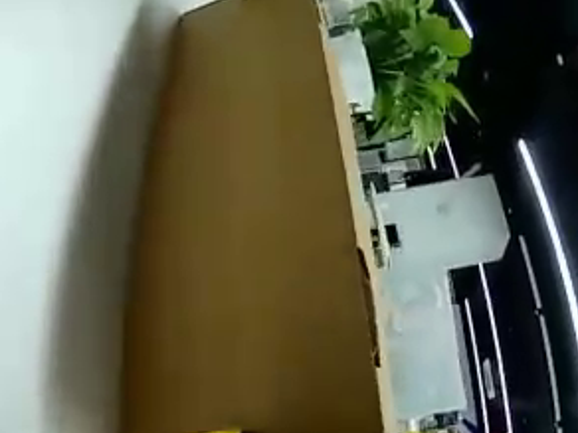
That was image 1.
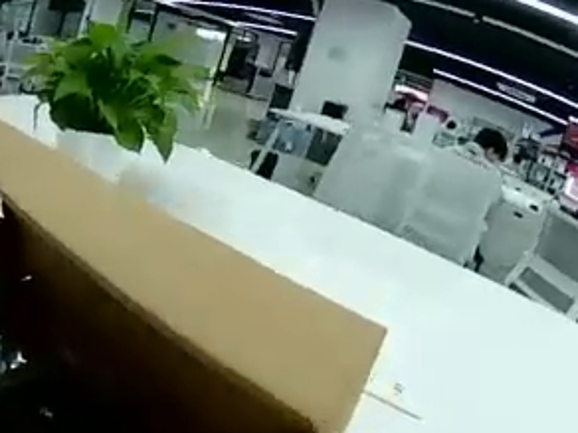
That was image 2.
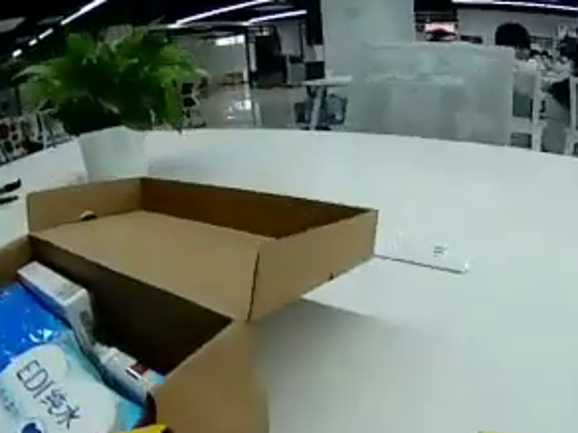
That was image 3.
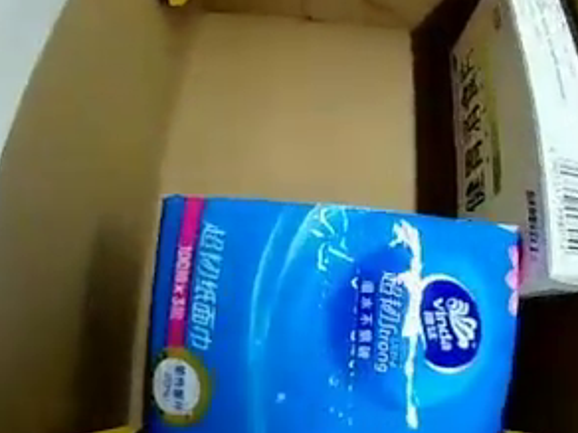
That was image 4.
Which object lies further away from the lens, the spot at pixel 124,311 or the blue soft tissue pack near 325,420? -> The spot at pixel 124,311.
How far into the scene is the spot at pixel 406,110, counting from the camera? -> 6.6 inches.
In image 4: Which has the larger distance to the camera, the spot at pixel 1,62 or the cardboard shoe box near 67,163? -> The spot at pixel 1,62.
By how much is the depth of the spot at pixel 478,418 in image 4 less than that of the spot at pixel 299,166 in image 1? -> 3.0 inches.
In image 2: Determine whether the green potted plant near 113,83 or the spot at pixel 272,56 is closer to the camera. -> The green potted plant near 113,83.
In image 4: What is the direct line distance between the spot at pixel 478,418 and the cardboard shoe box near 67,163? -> 4.6 inches.
